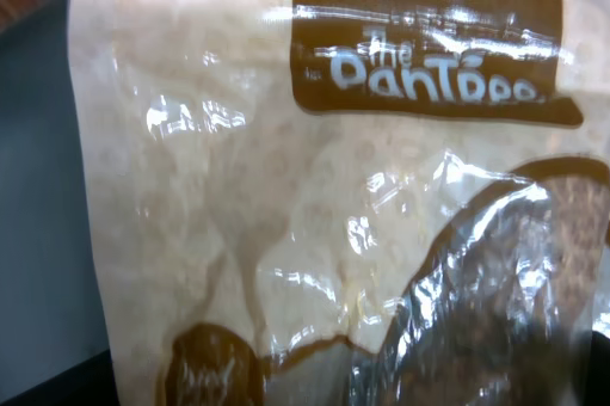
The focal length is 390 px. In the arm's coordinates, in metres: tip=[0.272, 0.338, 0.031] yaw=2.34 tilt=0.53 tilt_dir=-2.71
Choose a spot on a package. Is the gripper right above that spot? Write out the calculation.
Package: at (358, 155)
Spot straight below the gripper: (358, 353)
Error right in the picture ≈ -0.004 m
Error up in the picture ≈ 0.047 m
Picture right, in the arm's axes = (cos(yaw), sin(yaw)) = (cos(2.34), sin(2.34)) = (-0.696, 0.718)
Picture up, in the arm's axes = (-sin(yaw), cos(yaw)) = (-0.718, -0.696)
Move = error right × picture right + error up × picture up = -0.004 × (-0.696, 0.718) + 0.047 × (-0.718, -0.696) = (-0.031, -0.036) m
Goal = tip + move = (0.272, 0.338) + (-0.031, -0.036) = (0.241, 0.302) m
Length of the move = √((-0.031)² + (-0.036)²) = 0.048 m
Lined up (within 0.02 m)? 0.048 ≥ 0.02, so no
